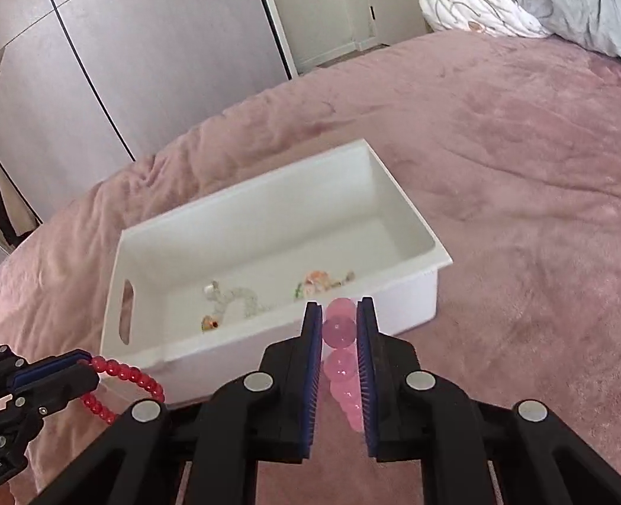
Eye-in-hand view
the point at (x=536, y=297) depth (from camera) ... 28.7 centimetres.
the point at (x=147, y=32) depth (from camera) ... 132.1 centimetres.
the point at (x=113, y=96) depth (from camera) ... 143.3 centimetres.
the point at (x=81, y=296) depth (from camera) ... 46.3 centimetres.
